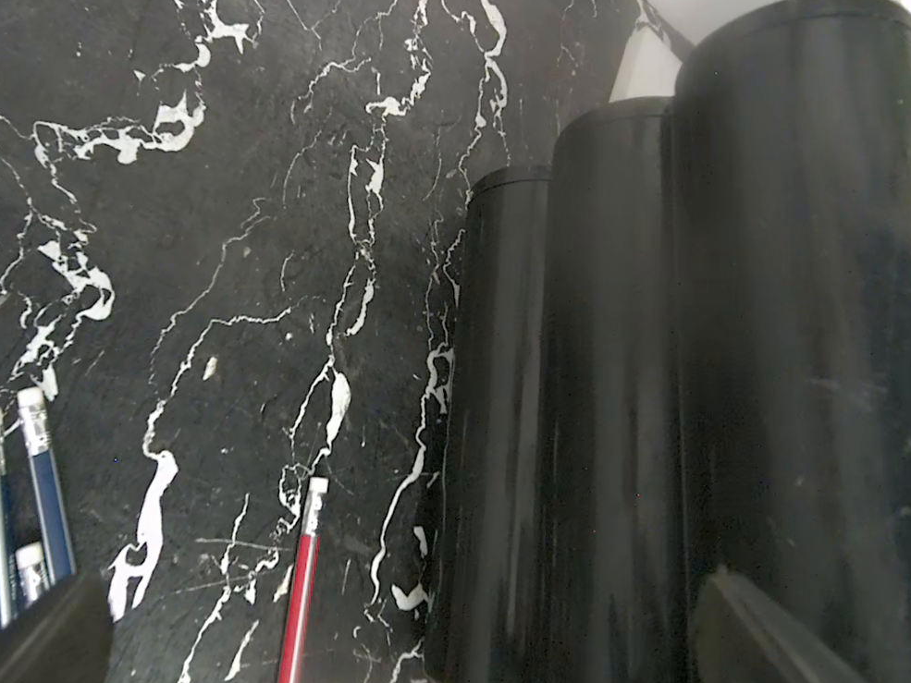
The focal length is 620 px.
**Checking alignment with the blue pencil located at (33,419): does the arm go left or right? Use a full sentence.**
To grasp the blue pencil located at (33,419), the jaws have to slide left.

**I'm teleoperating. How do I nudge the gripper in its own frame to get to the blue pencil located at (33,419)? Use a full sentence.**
Shift 118 mm to the left, 43 mm down and 92 mm forward.

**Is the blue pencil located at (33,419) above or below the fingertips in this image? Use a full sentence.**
The blue pencil located at (33,419) appears above the fingertips in the image.

